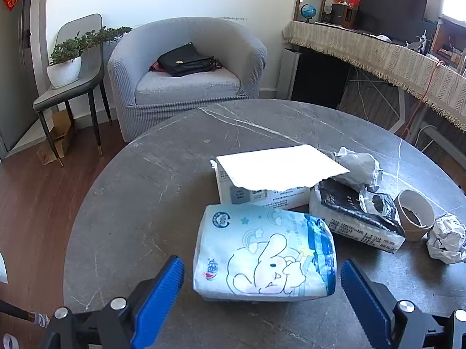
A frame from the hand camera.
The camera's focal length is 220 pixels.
Seen from the camera, the blue-and-white tissue pack at 263,255 lies at a depth of 11.2 cm.
Seen from the camera, the grey armchair at 190,79 lies at a depth of 86.8 cm.
The physical width of the blue-and-white tissue pack at 263,255 comes out to 7.6 cm.
Measured from the camera, the black pack at 352,218 is 14.1 cm away.
